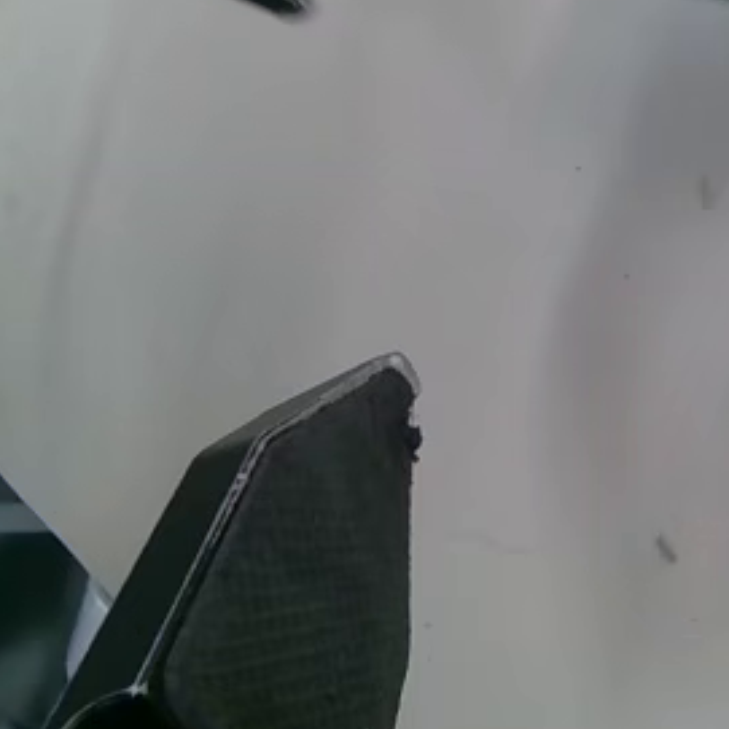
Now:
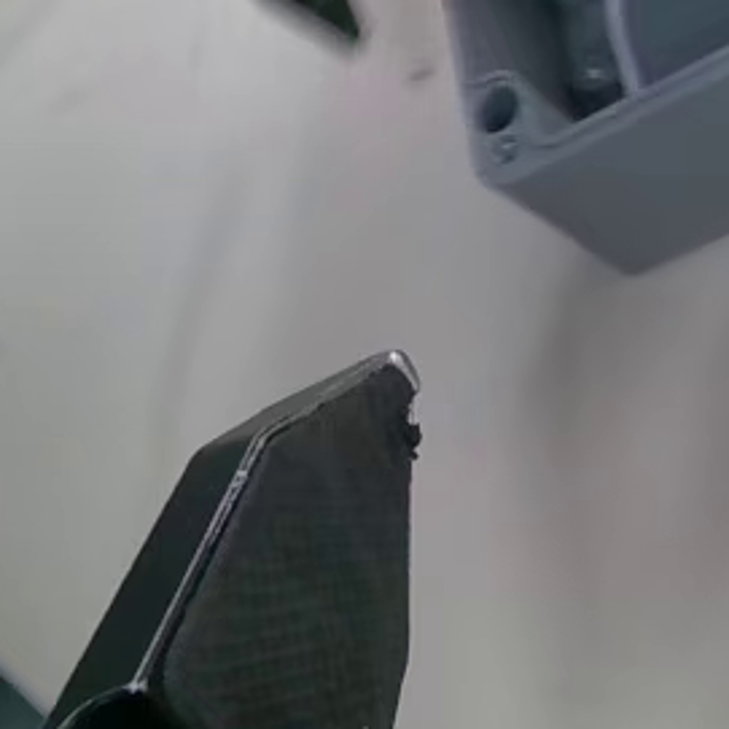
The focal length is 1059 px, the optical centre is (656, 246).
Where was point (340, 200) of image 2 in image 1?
[321, 59]
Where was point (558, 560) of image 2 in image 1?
[503, 418]
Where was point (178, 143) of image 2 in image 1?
[177, 2]
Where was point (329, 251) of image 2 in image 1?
[309, 110]
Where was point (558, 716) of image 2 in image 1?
[494, 567]
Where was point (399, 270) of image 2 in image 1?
[373, 129]
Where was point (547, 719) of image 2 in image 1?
[483, 569]
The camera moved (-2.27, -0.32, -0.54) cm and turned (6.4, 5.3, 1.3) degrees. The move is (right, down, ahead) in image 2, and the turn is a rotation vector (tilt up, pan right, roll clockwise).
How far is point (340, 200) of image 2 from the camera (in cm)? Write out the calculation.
Match in image 1: (321, 59)
Lens distortion: small
Corrected for the turn = (321, 59) rotated by (-6.4, -5.3, -1.3) degrees = (212, 184)
Shift in x = 212 - 340 = -128 px
Pixels from centre = 212 - 656 = -444 px
Depth = (focal length * move right - pixels from centre * move ahead) / shift = (1059 * (-2.27) - (-444) * (-0.54)) / (-128) = (-2403.93 - 239.76) / (-128) = -2643.69 / (-128) = 20.7 cm
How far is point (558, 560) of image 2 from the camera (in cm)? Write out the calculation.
Match in image 1: (503, 418)
Lens distortion: small
Corrected for the turn = (503, 418) rotated by (-6.4, -5.3, -1.3) degrees = (402, 551)
Shift in x = 402 - 558 = -156 px
Pixels from centre = 402 - 656 = -254 px
Depth = (focal length * move right - pixels from centre * move ahead) / shift = (1059 * (-2.27) - (-254) * (-0.54)) / (-156) = (-2403.93 - 137.16) / (-156) = -2541.09 / (-156) = 16.3 cm
